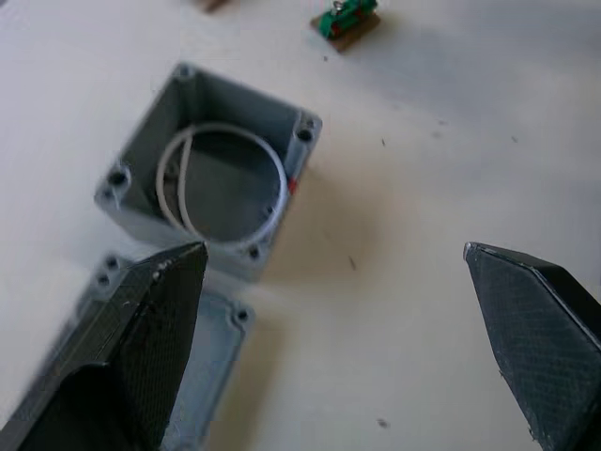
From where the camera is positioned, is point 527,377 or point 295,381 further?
point 295,381

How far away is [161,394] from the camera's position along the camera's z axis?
0.071 meters

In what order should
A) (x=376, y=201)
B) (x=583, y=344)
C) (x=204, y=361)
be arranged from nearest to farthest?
(x=583, y=344) < (x=204, y=361) < (x=376, y=201)

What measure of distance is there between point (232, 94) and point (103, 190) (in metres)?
0.071

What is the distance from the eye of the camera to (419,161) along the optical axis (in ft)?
0.722

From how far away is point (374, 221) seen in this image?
20.1cm

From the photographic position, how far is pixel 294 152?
0.547ft

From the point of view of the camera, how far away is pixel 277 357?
0.555 ft

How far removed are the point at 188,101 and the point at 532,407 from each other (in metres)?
0.177

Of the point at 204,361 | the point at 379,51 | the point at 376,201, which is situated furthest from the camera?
the point at 379,51

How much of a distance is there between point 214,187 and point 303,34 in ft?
0.405

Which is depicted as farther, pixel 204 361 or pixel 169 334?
pixel 204 361

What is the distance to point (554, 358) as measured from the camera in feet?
0.219

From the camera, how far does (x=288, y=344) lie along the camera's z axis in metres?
0.172

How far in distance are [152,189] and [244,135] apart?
0.053 metres

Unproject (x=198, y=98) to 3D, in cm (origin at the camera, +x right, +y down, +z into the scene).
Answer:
(-5.0, -6.2, 18.0)

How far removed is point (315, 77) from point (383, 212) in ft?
0.307

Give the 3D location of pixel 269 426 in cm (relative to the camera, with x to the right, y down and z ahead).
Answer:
(-1.3, 8.7, 16.0)

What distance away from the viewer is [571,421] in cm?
6.2

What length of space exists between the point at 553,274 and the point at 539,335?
0.040ft

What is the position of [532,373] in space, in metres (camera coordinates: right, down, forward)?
(0.046, 0.030, 0.073)

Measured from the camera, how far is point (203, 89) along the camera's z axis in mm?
176

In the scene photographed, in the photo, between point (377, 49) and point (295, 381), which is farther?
point (377, 49)
